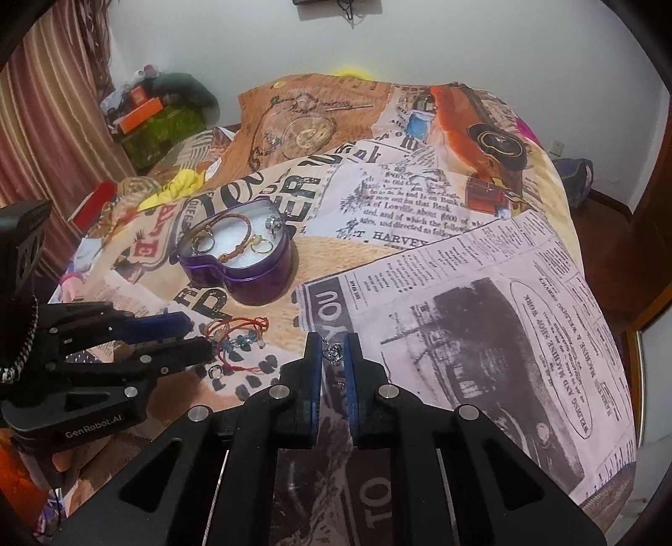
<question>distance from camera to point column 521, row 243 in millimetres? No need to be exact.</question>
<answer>I'd say 188 millimeters.</answer>
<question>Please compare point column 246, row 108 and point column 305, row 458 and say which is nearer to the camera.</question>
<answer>Point column 305, row 458, by the look of it.</answer>
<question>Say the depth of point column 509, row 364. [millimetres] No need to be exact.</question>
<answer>126 millimeters or so.</answer>
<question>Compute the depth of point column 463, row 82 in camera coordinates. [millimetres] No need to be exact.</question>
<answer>Roughly 873 millimeters from the viewpoint.</answer>
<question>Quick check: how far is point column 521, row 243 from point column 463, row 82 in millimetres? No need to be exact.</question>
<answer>approx 1258 millimeters</answer>
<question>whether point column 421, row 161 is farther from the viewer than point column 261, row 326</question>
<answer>yes</answer>
